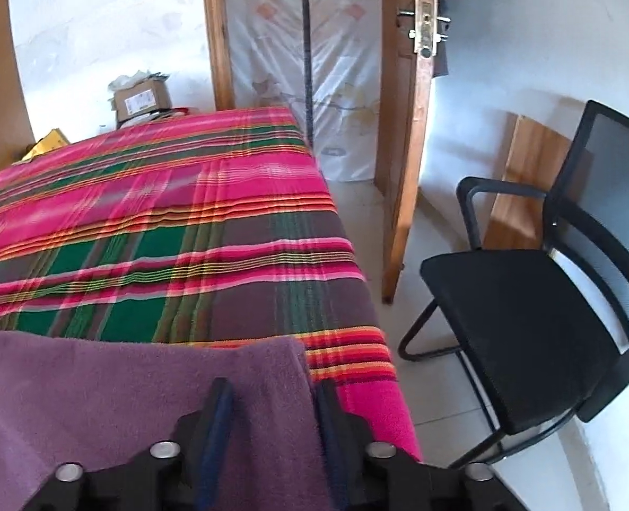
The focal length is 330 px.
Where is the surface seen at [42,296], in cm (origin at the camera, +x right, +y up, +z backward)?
(-18.5, -2.1, -16.6)

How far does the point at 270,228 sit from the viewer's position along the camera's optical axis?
0.224m

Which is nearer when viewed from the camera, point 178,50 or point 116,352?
point 116,352

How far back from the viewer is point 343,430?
0.083 metres

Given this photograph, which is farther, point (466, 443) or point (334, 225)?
point (466, 443)

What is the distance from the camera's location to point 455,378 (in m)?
0.904

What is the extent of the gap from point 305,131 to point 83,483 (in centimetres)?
184.7

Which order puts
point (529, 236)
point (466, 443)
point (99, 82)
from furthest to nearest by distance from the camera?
point (99, 82), point (529, 236), point (466, 443)

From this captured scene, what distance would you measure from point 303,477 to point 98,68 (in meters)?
1.628

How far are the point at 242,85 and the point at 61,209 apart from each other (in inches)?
58.26

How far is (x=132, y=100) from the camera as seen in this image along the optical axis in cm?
108.3

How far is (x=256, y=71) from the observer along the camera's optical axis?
1.476 metres

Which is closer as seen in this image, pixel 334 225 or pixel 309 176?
pixel 334 225

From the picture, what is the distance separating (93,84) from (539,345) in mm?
1797

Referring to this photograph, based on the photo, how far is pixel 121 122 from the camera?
1.117 metres

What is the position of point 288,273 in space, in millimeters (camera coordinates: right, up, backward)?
(-15, -10, -186)

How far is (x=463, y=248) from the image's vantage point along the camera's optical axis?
1.340 metres

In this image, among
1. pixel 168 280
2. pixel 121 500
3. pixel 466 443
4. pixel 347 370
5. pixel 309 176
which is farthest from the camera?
pixel 466 443

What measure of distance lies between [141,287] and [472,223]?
735 millimetres

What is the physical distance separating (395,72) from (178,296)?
59.56 inches

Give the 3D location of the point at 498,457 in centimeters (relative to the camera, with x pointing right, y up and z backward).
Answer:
(51.8, -51.0, -65.0)

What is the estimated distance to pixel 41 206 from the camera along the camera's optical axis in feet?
0.949

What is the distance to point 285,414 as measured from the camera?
0.313 ft
